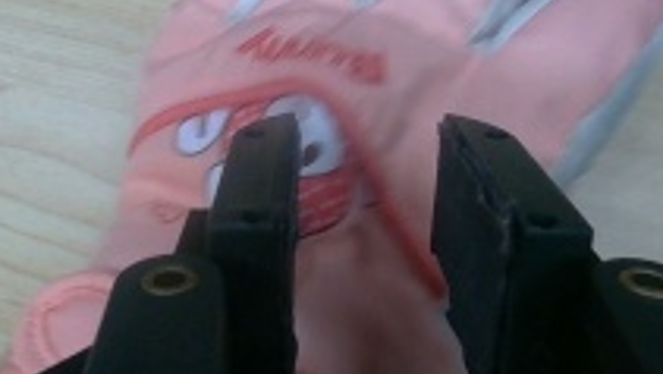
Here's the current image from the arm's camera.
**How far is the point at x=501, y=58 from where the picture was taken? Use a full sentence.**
The range from the camera to the point at x=501, y=58 is 5.9 in.

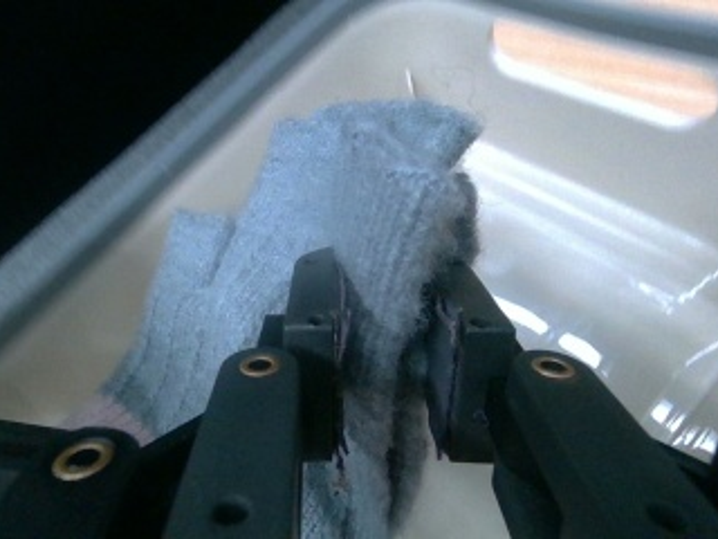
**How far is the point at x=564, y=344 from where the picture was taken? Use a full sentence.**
The range from the camera to the point at x=564, y=344 is 7.6 in.

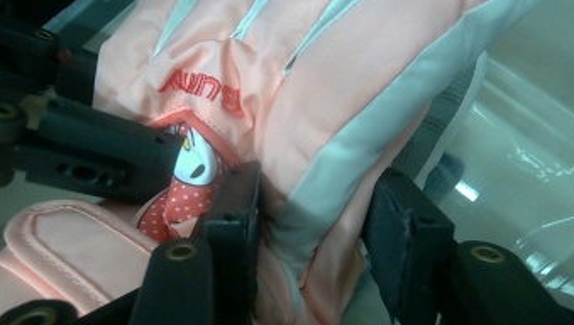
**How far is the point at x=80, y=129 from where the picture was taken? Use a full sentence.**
The range from the camera to the point at x=80, y=129 is 3.1 in.

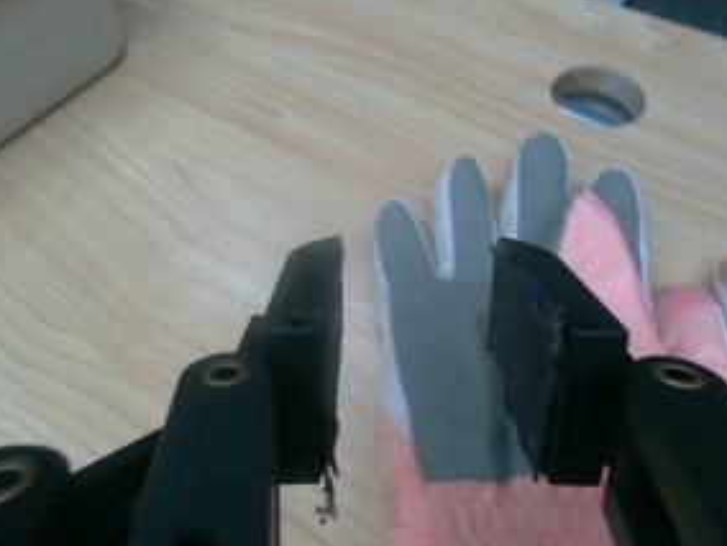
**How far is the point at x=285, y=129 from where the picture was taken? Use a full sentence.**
The range from the camera to the point at x=285, y=129 is 11.8 in.

